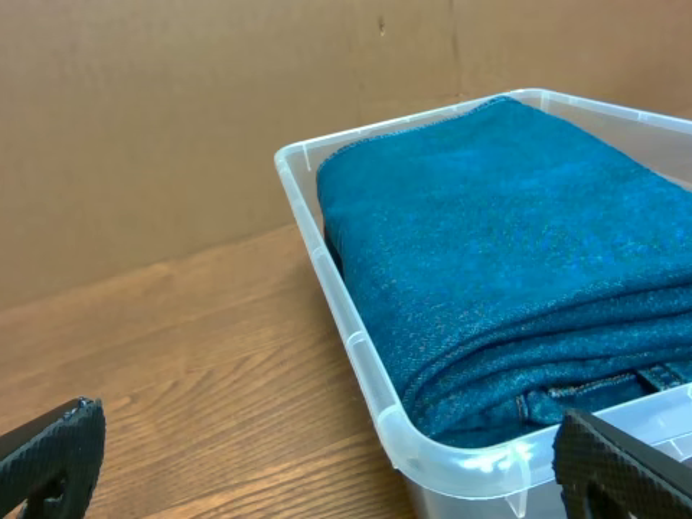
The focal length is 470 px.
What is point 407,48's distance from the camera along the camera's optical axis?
0.596 meters

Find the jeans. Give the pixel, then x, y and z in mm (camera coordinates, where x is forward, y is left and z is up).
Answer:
(542, 260), at (232, -96, 0)

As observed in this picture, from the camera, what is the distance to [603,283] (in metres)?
0.204

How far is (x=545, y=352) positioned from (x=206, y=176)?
47.6cm

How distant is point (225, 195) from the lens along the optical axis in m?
0.589

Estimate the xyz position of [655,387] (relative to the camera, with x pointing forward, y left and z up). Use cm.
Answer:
(20.7, -13.4, -5.6)

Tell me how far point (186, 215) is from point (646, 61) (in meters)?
0.712

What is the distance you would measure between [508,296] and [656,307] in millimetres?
61

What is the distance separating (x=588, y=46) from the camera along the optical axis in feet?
2.228

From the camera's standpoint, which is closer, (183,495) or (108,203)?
(183,495)

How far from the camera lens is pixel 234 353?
0.404 metres

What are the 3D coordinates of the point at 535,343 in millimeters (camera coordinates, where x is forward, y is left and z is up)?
(199, -79, -36)

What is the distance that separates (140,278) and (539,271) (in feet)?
1.580

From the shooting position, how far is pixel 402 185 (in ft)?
1.055

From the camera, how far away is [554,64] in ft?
2.206

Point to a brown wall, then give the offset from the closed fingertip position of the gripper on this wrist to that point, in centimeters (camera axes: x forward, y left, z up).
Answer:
(81, 130), offset (41.4, 29.1, 17.8)

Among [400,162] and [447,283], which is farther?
[400,162]

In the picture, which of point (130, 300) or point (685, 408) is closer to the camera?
point (685, 408)

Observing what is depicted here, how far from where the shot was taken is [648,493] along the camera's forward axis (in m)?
0.070
